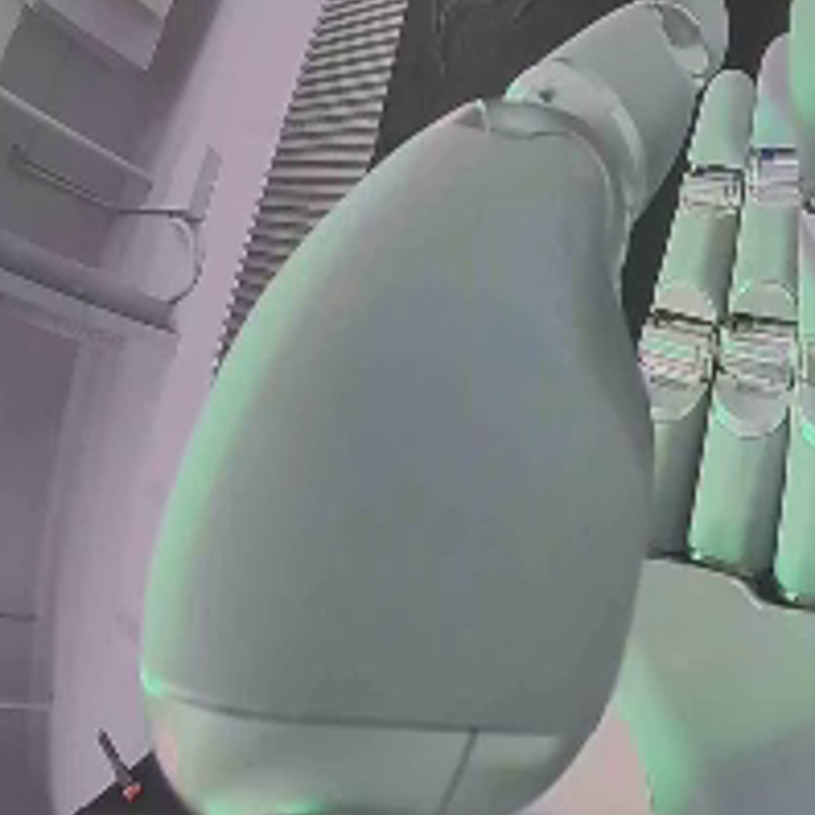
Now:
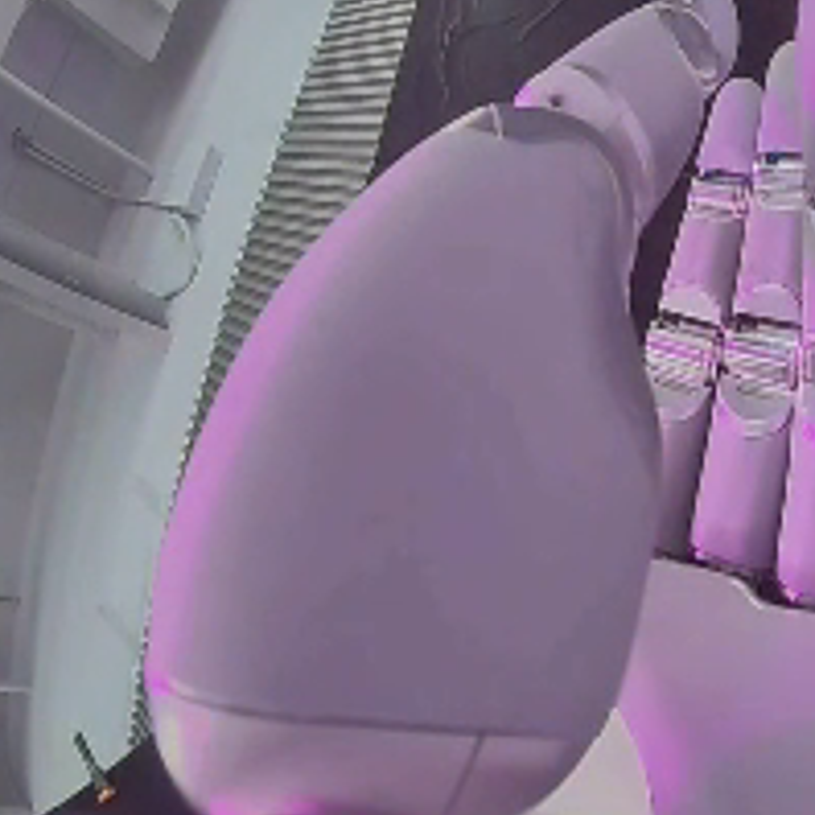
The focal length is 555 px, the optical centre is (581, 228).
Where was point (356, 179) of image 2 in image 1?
[355, 170]
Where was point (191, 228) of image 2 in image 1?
[193, 231]
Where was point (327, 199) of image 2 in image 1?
[327, 192]
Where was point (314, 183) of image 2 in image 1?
[314, 176]
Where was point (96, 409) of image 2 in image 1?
[105, 419]
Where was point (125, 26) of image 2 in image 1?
[118, 35]
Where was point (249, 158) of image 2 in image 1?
[248, 156]
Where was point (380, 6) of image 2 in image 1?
out of view
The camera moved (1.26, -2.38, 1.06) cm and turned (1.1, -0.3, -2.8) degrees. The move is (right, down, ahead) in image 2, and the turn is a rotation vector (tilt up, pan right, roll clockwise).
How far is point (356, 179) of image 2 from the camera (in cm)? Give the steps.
Same point in image 1: (355, 170)
Lens distortion: too large to triangulate
Depth by eye ≈ 113.9 cm
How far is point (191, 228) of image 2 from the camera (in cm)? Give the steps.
Same point in image 1: (193, 231)
Lens distortion: too large to triangulate
Depth by eye ≈ 139.1 cm
